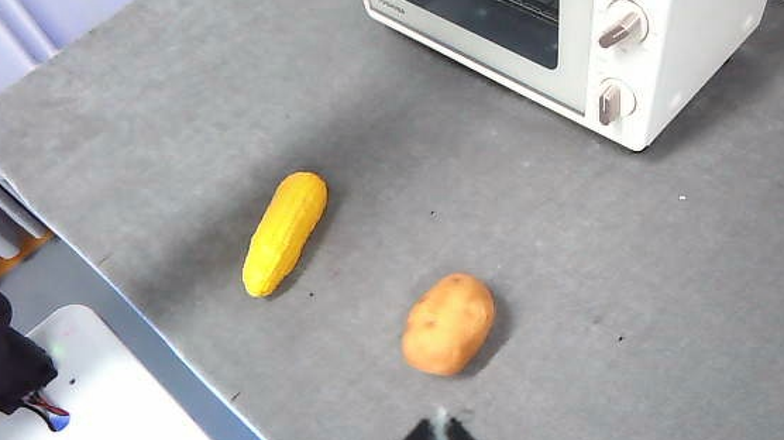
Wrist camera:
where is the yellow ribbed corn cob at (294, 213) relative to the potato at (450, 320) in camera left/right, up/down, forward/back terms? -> Left by 14.1 centimetres / up by 9.6 centimetres / forward by 8.9 centimetres.
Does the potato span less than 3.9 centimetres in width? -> No.
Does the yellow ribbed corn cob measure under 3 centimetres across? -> No.
